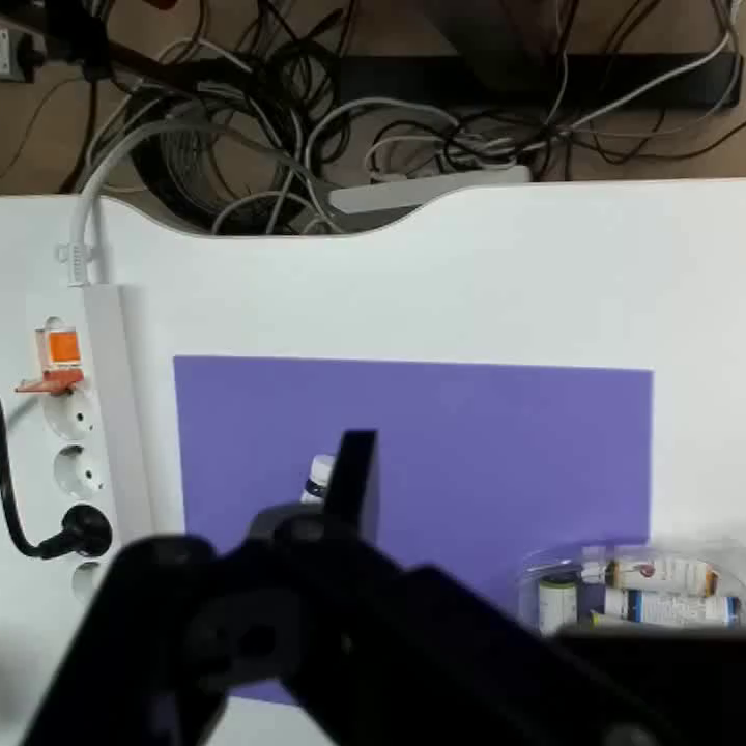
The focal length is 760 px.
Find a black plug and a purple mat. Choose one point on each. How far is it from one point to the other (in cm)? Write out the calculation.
Black plug: pixel (87, 532), depth: about 53.2 cm
Purple mat: pixel (504, 436), depth: about 49.5 cm
Gap in the image plane: about 29.7 cm
Depth gap = 53.2 - 49.5 = 3.7 cm
Straight-line distance = sqrt(gap in the image plane^2 + depth gap^2) = sqrt(29.7^2 + 3.7^2) = 29.9 cm
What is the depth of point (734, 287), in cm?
44.9
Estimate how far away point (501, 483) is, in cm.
50.0
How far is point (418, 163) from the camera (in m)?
1.233
